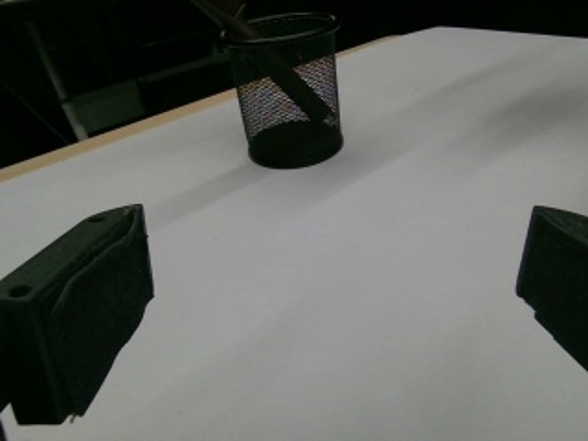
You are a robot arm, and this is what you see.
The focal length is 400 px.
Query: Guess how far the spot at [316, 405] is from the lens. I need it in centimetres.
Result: approximately 16.0 centimetres
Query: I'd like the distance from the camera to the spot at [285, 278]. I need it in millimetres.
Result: approximately 222 millimetres
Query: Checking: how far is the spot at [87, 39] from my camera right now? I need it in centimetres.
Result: approximately 131.0 centimetres
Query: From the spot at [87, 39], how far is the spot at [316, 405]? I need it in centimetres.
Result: approximately 149.1 centimetres
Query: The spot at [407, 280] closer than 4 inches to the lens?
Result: no
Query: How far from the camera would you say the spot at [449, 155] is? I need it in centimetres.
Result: approximately 31.2 centimetres
